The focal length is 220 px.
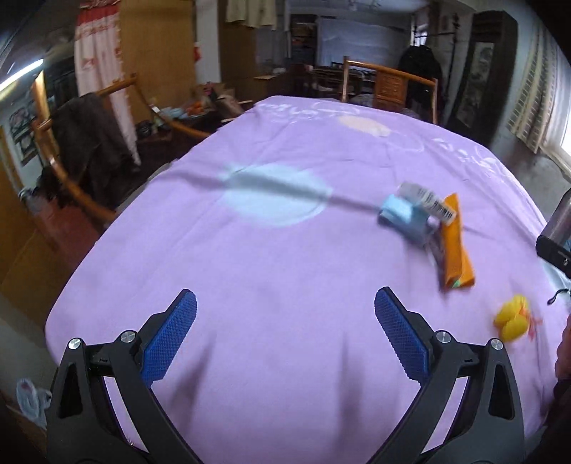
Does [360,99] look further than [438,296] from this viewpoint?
Yes

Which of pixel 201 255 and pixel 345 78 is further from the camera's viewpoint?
pixel 345 78

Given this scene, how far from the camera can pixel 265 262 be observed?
215 mm

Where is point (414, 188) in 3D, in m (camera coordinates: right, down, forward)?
(0.155, -0.049, 0.233)

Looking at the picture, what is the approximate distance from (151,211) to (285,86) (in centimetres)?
287.0

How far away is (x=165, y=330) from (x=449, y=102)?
8.736 ft

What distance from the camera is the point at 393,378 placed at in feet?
0.43

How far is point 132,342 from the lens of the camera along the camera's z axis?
5.8 cm

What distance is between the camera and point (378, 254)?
223 millimetres

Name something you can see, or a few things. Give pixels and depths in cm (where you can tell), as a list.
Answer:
- yellow scrap (512,318)
- packet (457,246): 17.6 cm

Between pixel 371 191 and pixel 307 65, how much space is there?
11.222 ft

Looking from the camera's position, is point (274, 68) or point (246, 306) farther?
point (274, 68)

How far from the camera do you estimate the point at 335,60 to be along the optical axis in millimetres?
3743

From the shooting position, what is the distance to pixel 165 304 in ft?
0.56

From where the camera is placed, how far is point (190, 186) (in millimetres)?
297

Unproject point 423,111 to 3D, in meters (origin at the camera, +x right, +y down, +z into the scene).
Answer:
(1.680, -1.435, 2.040)

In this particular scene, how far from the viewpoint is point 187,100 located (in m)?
1.91

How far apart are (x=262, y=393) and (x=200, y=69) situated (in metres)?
2.73
